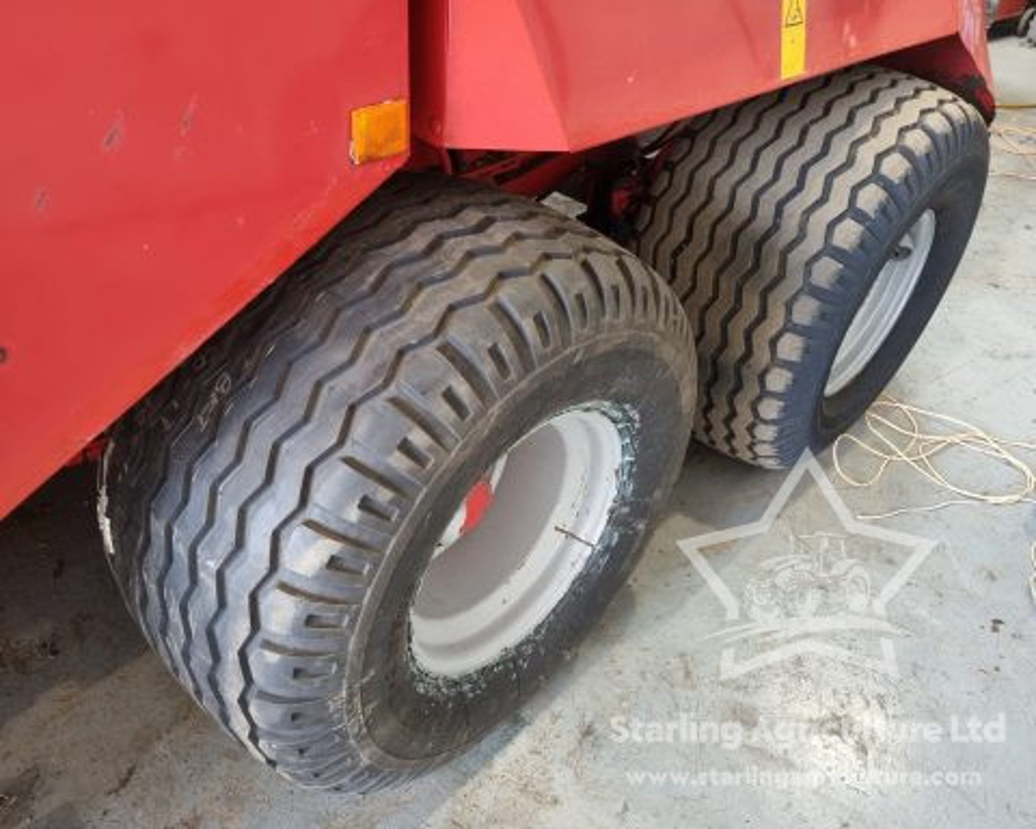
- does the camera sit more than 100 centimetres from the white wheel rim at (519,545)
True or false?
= true
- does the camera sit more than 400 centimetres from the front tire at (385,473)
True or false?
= false
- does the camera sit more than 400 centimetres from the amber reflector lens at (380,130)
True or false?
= false
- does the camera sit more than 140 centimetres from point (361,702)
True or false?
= true
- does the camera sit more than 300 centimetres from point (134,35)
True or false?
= false
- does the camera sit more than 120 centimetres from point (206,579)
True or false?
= true
